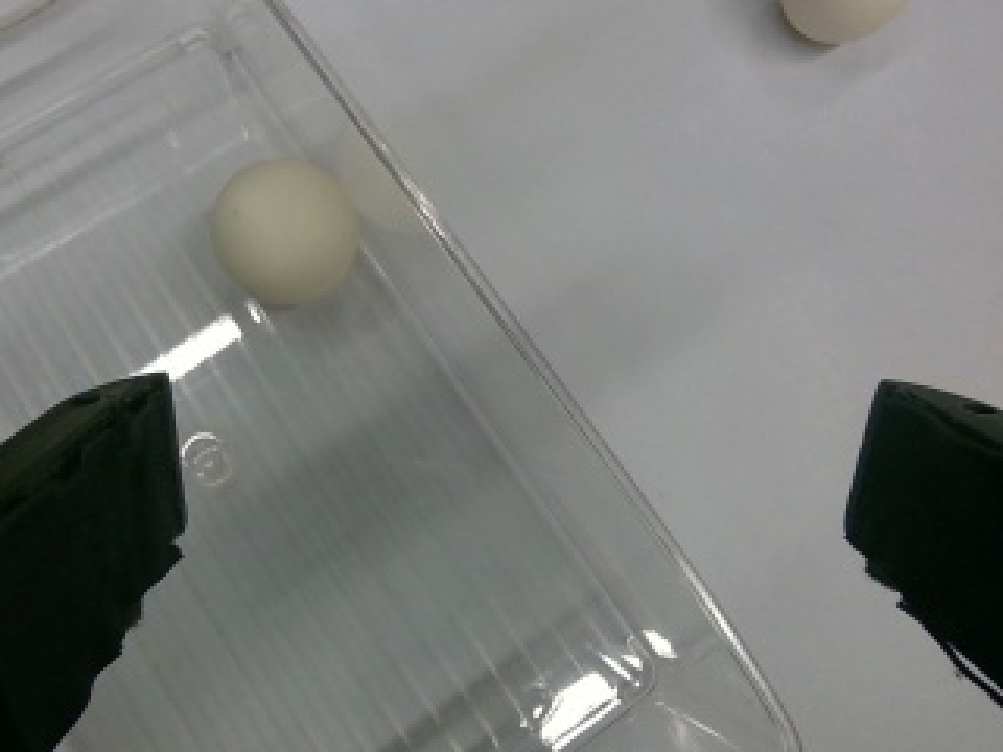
open gripper how much for the white table tennis ball seen at (286,220) in centimeters? Format: JSON
Answer:
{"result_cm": 4.2}
Give me the range from the camera to the tray seen at (430,593). (Unit: centimeters) Format: JSON
Answer:
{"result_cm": 19.9}
